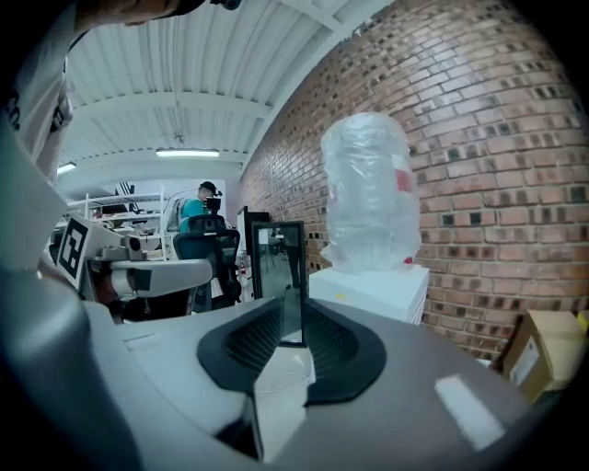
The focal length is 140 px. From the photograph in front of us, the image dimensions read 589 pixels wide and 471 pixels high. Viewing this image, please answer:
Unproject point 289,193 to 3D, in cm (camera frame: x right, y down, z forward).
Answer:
(-6.1, -36.4, 130.3)

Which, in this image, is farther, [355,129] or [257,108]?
[257,108]

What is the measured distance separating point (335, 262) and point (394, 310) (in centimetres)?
23.1

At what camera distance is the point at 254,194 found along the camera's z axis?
229.0cm

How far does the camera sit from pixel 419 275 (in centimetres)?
28.2

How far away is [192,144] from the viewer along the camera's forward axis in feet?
7.14

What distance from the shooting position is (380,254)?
307 millimetres

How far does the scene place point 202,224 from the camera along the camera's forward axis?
2.883ft

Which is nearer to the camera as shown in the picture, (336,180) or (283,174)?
(336,180)

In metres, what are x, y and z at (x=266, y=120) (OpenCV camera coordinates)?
(-0.431, -1.622, 1.700)

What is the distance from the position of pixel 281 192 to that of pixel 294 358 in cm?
149.7

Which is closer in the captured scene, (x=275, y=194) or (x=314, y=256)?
(x=314, y=256)

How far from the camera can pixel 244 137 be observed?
2378mm

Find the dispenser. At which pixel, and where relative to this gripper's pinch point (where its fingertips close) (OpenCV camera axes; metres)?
(374, 285), offset (0.182, 0.068, 0.170)

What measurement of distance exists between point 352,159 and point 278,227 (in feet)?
2.35

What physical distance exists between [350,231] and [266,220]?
1466 mm

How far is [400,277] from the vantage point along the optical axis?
28.4 centimetres

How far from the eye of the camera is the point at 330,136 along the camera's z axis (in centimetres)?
35.7
